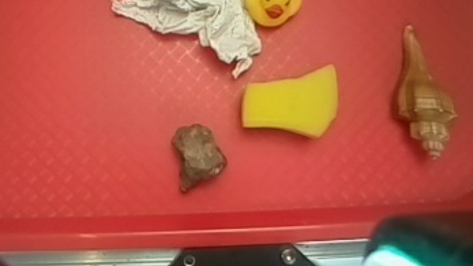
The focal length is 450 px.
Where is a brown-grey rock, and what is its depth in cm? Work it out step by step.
Position in the image: (198, 155)
Endpoints: (193, 124), (205, 181)
Apparent span = sqrt((205 - 193)^2 + (181 - 124)^2) = 58 px
True span ≈ 3.7 cm
Depth = focal length * true span / apparent span = 450 * 3.7 / 58 = 28.7 cm
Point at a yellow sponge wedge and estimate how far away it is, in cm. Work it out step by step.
Position in the image: (291, 103)
Endpoints: (241, 101), (337, 101)
Apparent span = 337 - 241 = 96 px
True span ≈ 6.4 cm
Depth = focal length * true span / apparent span = 450 * 6.4 / 96 = 30.0 cm
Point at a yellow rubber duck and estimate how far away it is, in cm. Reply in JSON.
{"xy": [273, 0], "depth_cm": 29.8}
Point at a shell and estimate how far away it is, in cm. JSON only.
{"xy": [424, 98], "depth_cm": 28.1}
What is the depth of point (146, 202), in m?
0.297
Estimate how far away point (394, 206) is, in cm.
29.6
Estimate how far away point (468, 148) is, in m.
0.303
